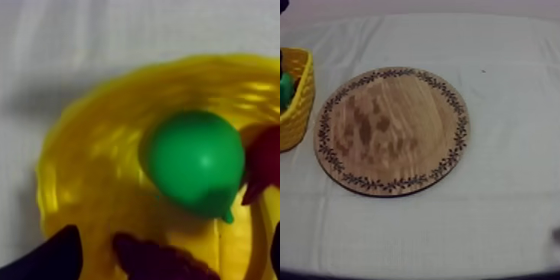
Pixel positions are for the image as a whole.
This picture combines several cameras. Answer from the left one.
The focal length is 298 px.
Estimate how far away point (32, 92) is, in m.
0.273
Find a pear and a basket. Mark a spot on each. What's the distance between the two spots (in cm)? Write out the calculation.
Pear: at (197, 161), depth: about 19.0 cm
Basket: at (220, 64), depth: about 14.7 cm
Difference in the image plane: about 5.2 cm
Depth difference = 19.0 - 14.7 = 4.3 cm
Total distance = sqrt(difference in the image plane^2 + depth difference^2) = sqrt(5.2^2 + 4.3^2) = 6.7 cm
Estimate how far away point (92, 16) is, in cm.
26.1
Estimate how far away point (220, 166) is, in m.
0.193
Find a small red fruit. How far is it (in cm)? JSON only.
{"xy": [279, 157], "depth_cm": 20.6}
